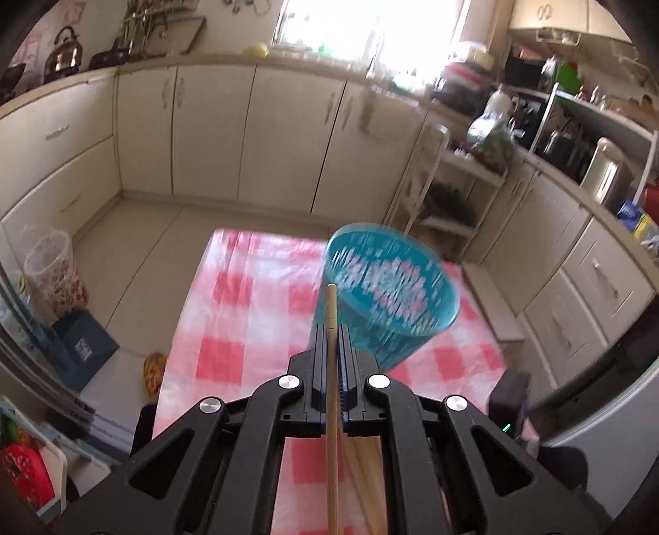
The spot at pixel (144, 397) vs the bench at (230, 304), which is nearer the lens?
the bench at (230, 304)
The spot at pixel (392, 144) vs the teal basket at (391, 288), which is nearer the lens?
the teal basket at (391, 288)
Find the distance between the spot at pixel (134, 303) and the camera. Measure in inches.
29.2 inches
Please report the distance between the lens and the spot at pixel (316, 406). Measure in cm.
7.2 centimetres
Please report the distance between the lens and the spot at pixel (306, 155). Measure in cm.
109.1 centimetres
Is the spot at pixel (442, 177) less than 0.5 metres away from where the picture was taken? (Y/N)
N
